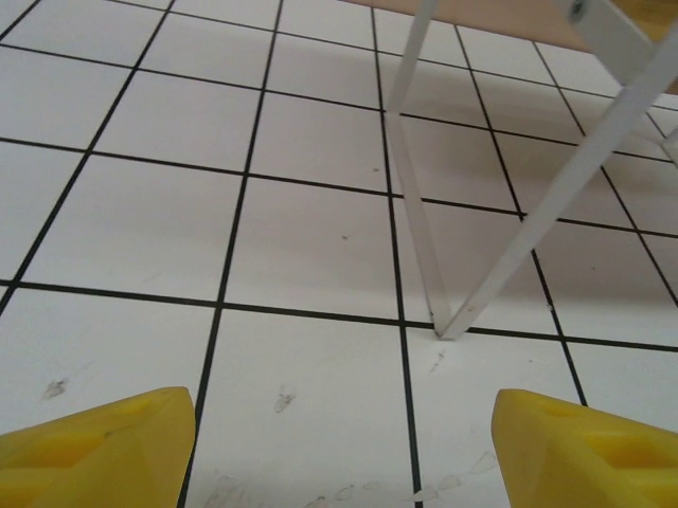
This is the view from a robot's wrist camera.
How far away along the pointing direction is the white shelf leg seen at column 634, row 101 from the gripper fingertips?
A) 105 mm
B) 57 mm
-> B) 57 mm
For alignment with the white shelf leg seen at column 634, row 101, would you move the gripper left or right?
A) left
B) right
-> B) right
